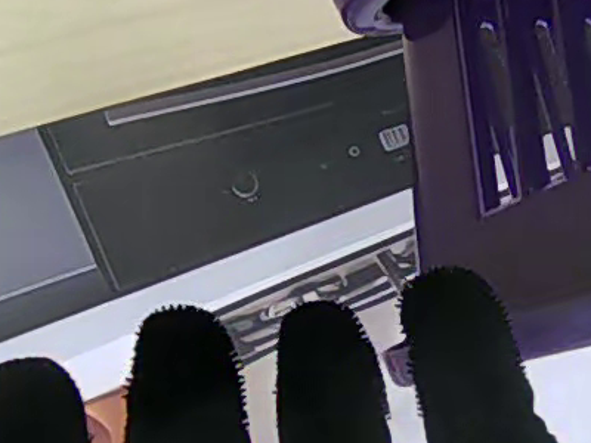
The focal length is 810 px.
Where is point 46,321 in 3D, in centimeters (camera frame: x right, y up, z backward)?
(-15.2, -6.3, -50.2)

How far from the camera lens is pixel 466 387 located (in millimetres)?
106

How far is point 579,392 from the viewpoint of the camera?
2.237 ft

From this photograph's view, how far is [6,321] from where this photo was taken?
49.5 centimetres

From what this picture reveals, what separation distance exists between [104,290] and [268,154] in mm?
154

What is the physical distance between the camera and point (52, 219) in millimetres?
518

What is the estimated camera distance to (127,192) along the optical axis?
1.763ft

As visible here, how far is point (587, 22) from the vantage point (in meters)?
0.247

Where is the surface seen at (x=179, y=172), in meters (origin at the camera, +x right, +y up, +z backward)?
(-0.076, 0.031, -0.555)

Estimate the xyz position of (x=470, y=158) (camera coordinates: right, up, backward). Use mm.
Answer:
(57, 20, -263)

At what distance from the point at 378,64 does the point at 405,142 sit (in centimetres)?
6.3

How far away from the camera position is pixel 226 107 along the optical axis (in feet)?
1.876

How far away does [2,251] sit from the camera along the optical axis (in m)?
0.505

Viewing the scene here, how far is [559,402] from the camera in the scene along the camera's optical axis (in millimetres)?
673
